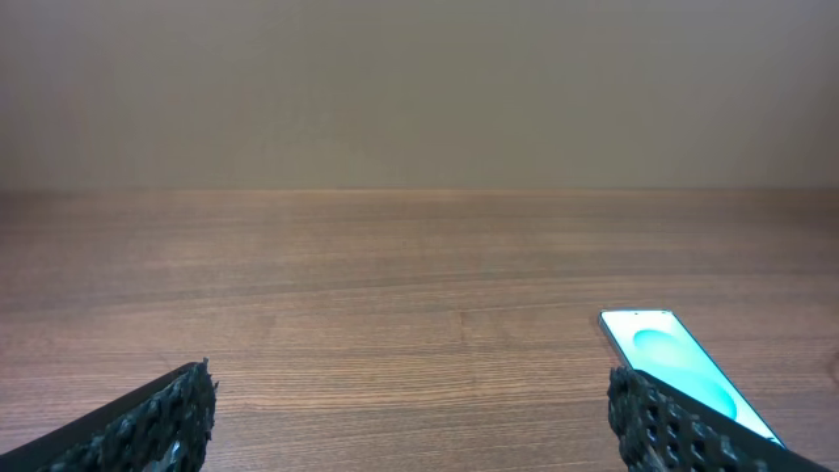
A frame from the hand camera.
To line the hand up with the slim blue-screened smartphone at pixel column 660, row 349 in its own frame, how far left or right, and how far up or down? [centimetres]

19.7 centimetres right, 16.2 centimetres down.

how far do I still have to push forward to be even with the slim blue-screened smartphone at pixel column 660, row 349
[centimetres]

About 20.0 centimetres.

